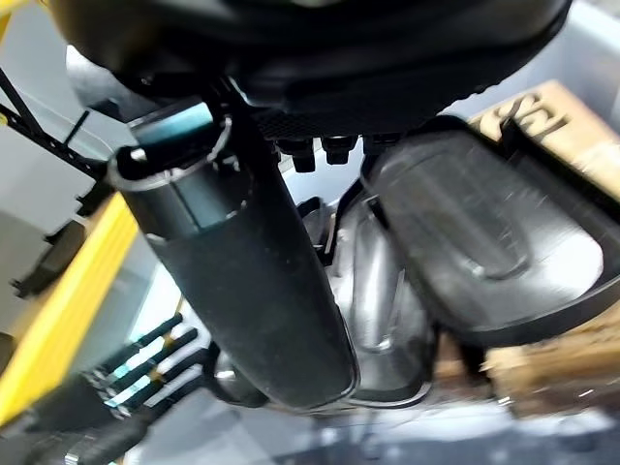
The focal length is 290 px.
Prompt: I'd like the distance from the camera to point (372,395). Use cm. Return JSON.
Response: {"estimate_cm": 25.5}

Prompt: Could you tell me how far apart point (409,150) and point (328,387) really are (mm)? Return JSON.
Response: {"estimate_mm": 280}

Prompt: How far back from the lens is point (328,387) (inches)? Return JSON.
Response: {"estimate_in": 3.7}

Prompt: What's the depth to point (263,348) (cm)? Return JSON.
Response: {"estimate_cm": 7.7}

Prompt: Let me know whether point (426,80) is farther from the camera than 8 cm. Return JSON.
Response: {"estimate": false}

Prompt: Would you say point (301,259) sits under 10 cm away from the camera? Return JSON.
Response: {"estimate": true}

